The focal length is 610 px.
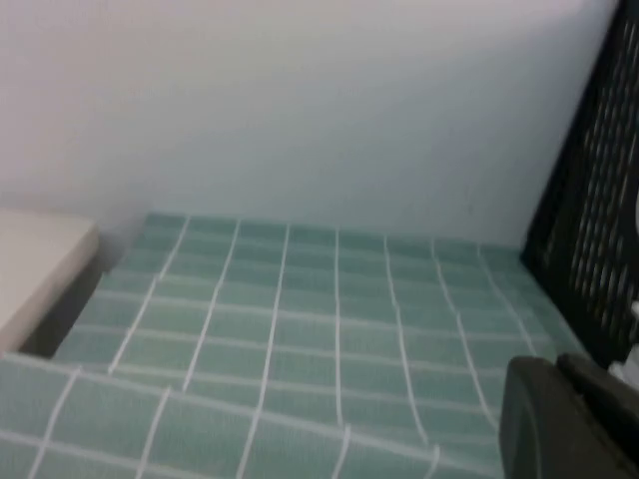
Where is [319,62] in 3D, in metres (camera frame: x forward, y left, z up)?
(0.544, 0.002, 0.164)

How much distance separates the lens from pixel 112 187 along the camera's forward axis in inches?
23.91

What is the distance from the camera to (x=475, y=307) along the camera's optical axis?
1.731 feet

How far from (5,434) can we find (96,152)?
13.86 inches

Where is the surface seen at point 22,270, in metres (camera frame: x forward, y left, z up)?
(0.499, 0.243, -0.021)

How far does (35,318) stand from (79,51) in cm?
23.5

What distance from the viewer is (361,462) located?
31.5cm

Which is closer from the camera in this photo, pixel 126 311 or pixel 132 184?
pixel 126 311

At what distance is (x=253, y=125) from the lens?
0.58 m

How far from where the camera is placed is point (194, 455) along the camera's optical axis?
0.30 metres

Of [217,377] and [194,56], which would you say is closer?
[217,377]

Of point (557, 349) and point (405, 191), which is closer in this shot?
point (557, 349)

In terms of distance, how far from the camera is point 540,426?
0.09 meters

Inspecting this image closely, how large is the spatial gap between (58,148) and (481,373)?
436mm

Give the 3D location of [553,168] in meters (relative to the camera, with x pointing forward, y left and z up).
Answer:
(0.596, -0.226, 0.076)

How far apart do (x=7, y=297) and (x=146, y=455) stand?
0.23 meters

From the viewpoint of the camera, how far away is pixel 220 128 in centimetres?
57.7

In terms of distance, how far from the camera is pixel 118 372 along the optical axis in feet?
1.29

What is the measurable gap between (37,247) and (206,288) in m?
0.16

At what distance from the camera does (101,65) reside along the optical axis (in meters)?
0.54

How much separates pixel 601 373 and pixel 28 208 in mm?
620
